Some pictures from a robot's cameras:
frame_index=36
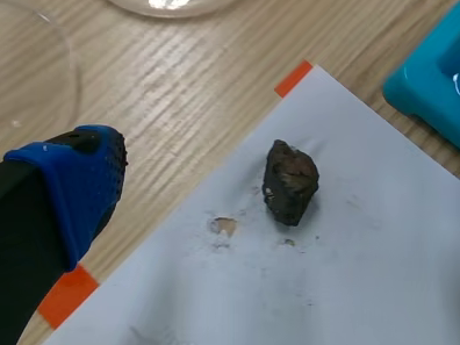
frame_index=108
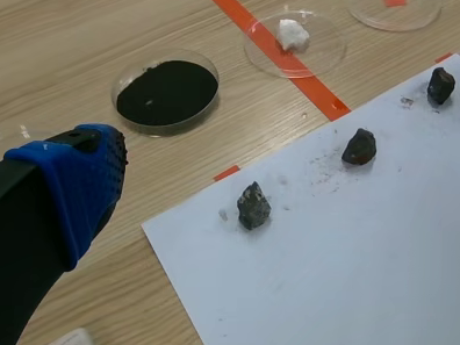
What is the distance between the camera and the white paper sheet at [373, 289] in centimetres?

27.5

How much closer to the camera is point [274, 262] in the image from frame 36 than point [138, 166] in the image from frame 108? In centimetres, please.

18.3

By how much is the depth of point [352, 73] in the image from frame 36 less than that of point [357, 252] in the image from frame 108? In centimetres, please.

10.7

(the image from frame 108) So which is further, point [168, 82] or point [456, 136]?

point [168, 82]

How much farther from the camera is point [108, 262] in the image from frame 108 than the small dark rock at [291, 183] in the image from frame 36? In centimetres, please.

15.4

